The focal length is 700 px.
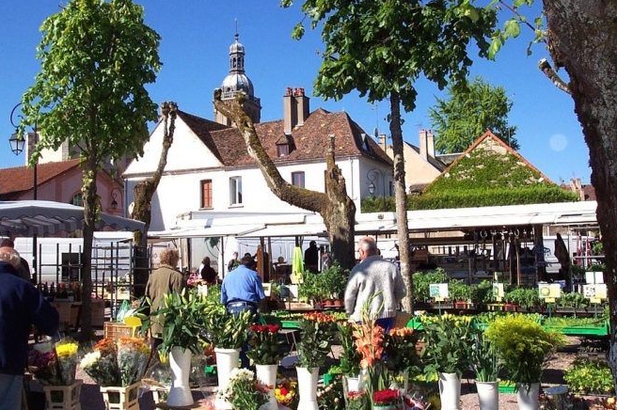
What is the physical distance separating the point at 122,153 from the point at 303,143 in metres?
24.9

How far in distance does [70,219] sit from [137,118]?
1.95 m

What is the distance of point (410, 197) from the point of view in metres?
33.2

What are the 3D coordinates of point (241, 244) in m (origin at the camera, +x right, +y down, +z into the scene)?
(-2.92, 1.73, 30.46)

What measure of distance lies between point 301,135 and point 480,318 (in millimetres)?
28030

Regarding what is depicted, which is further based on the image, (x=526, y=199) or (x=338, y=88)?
(x=526, y=199)

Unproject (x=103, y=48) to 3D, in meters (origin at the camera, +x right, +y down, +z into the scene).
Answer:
(-3.22, -2.47, 10.98)

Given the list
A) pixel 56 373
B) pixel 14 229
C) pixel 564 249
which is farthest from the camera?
pixel 564 249

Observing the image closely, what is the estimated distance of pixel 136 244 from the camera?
58.3 ft

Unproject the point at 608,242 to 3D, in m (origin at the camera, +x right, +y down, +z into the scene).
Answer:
(1.32, 0.16, 3.12)

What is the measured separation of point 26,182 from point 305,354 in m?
35.4

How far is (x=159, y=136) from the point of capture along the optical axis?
3709 cm

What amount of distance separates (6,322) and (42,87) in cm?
681

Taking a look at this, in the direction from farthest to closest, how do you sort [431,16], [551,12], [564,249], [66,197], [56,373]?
[66,197] → [564,249] → [431,16] → [56,373] → [551,12]

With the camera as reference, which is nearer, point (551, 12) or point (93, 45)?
point (551, 12)

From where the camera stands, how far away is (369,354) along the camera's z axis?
185 inches

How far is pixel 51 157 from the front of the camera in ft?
176

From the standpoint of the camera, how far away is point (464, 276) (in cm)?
1543

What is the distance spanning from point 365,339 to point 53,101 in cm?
783

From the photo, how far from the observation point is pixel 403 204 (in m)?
10.9

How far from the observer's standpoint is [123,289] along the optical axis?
16387 mm

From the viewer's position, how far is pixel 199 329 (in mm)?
5471

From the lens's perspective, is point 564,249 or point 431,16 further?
point 564,249
